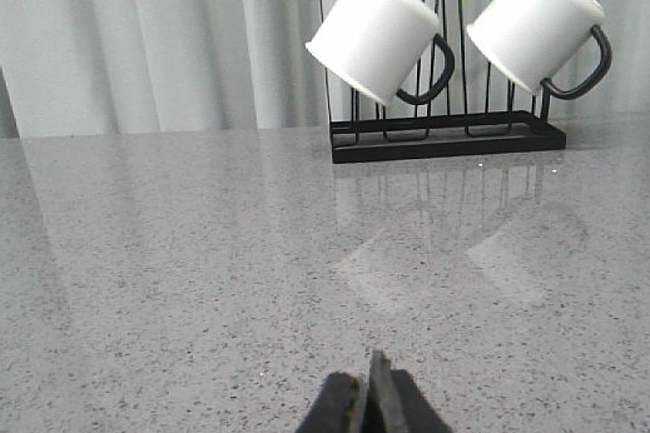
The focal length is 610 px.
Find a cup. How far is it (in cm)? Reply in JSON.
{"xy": [529, 38], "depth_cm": 51.8}
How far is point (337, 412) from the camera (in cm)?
10.0
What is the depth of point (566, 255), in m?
0.367
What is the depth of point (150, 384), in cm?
26.8
